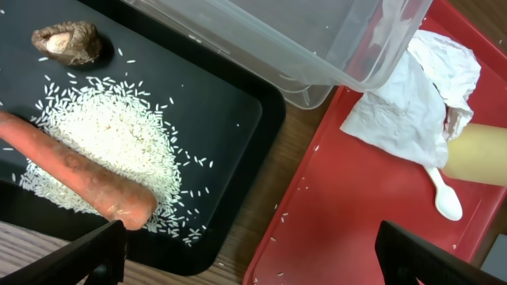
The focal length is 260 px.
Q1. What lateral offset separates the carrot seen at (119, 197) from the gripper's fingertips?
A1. Close to 4.3 in to the left.

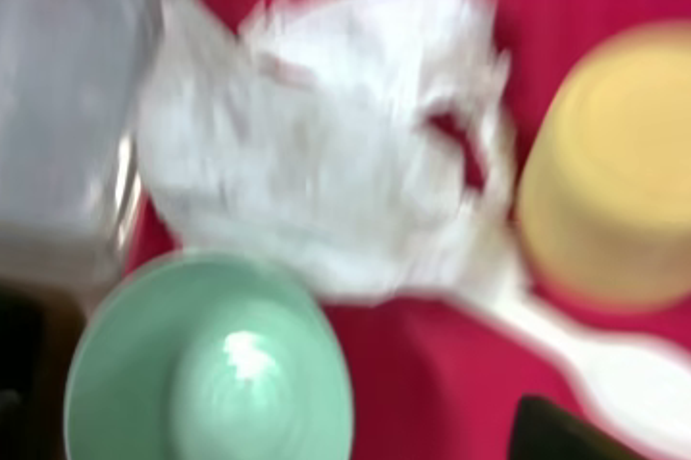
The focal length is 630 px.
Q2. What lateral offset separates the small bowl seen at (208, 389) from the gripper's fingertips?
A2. Close to 1.1 in to the left.

